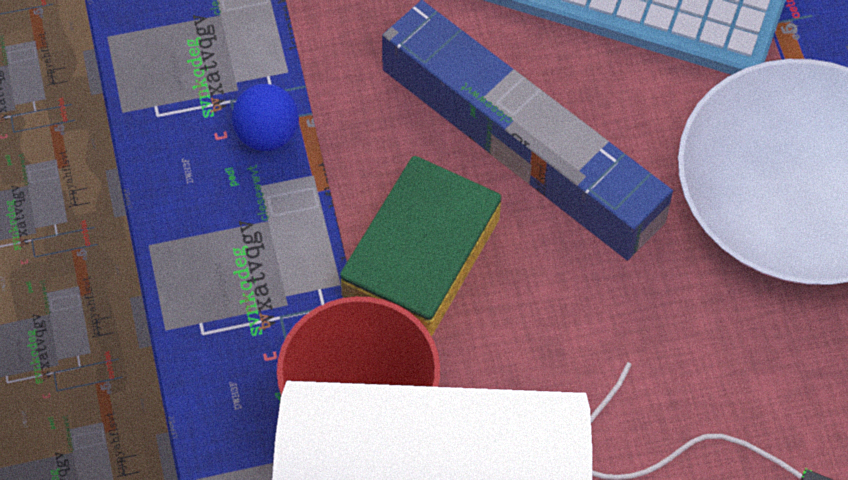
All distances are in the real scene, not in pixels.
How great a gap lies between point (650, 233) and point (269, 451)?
0.28m

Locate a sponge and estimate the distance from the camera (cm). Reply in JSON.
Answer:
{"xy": [422, 241], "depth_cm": 125.1}

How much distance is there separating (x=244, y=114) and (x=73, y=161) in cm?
106.1

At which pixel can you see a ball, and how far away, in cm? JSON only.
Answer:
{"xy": [265, 117], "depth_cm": 128.4}

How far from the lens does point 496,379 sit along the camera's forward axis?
1.24m

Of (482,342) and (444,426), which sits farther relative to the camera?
(482,342)

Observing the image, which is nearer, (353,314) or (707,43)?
(353,314)

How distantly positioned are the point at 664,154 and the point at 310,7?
0.845 feet

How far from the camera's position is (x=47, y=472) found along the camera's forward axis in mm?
2129

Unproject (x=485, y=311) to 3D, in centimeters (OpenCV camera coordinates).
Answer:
(3.8, 4.4, 126.2)

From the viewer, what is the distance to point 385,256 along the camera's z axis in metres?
1.25

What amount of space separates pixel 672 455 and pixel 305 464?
23.68 inches

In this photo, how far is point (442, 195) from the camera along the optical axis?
4.155 ft

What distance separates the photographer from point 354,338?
1.19 metres

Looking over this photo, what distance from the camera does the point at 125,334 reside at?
220.6cm

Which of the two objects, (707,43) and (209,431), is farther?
(707,43)

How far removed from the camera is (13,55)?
2377mm

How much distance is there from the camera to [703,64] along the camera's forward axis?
1346mm

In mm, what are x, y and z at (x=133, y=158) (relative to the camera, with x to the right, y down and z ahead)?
(-187, -52, 1314)
